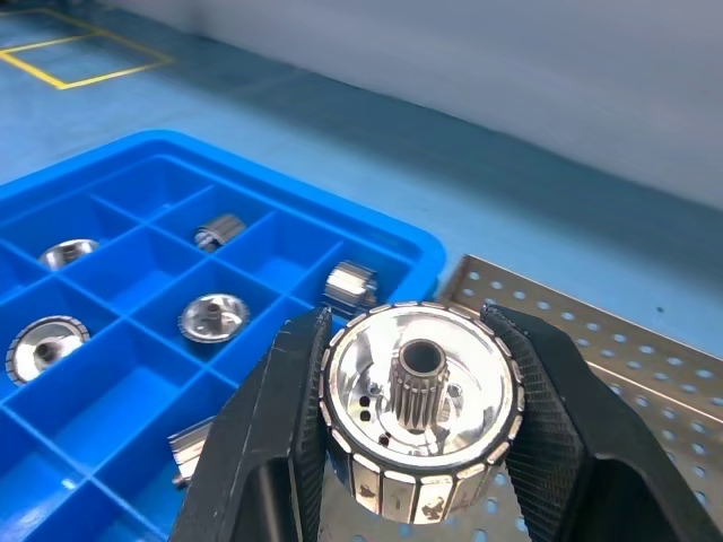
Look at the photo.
<question>what is distance of the surface at (445, 110) to the camera
a. 0.517 meters
b. 0.952 meters</question>
<answer>a.</answer>
<question>If I drew a straight line from the surface at (137, 342) to the surface at (388, 470), how long would it be?
a. 0.188 meters
b. 0.334 meters</question>
<answer>a.</answer>
<question>Farther one, the surface at (530, 332) or the surface at (526, 138)?
a. the surface at (526, 138)
b. the surface at (530, 332)</question>
<answer>a.</answer>
<question>Work out whether the surface at (137, 342) or the surface at (388, 470) is the more distant one.
a. the surface at (388, 470)
b. the surface at (137, 342)</question>
<answer>b.</answer>
<question>Is the surface at (303, 382) nearer the camera than the surface at (26, 123) is?
a. Yes
b. No</question>
<answer>a.</answer>
<question>what is distance between the surface at (526, 138) and the surface at (303, 382)
a. 0.484 meters
b. 0.227 meters</question>
<answer>a.</answer>
<question>If you measured straight from the surface at (26, 123) to the surface at (445, 110) with a ruler, what would you get?
a. 1.405 meters
b. 0.949 meters
c. 0.641 meters
d. 0.432 meters</question>
<answer>d.</answer>
